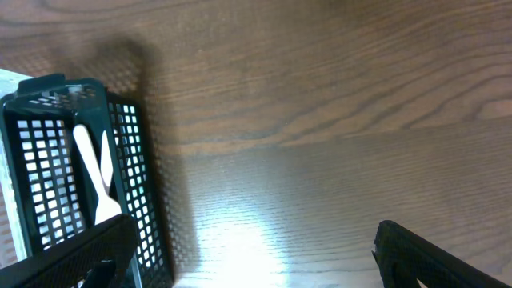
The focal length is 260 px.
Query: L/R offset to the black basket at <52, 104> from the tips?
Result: left: 23.9 cm
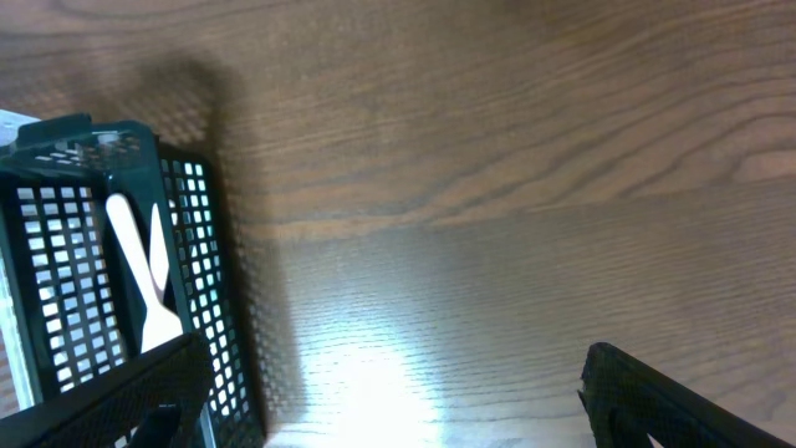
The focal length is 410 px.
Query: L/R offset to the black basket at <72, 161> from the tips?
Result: left: 24.2 cm
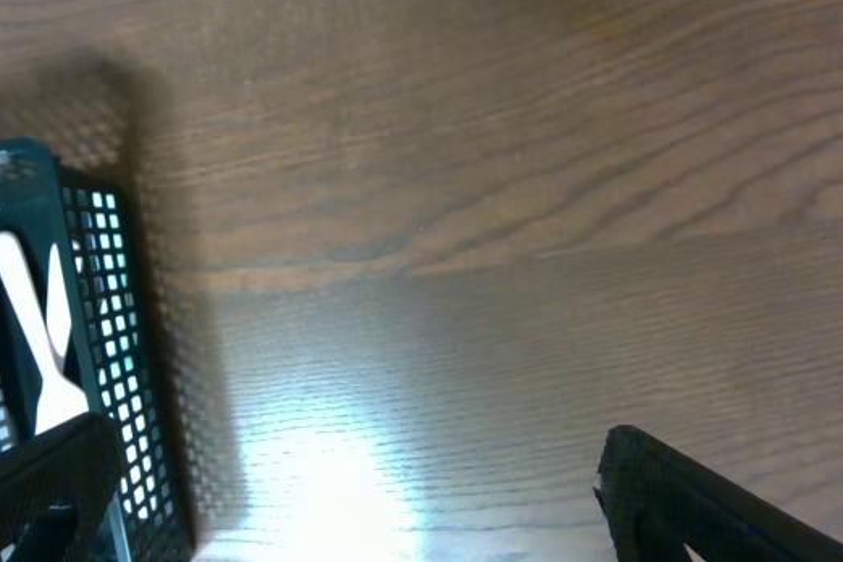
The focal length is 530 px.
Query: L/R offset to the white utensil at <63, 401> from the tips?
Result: left: 19.0 cm
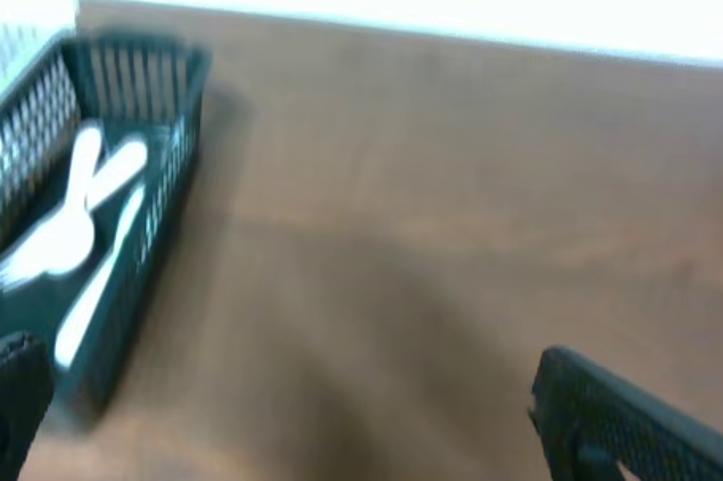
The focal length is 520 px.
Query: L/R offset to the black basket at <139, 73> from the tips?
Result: left: 12.3 cm
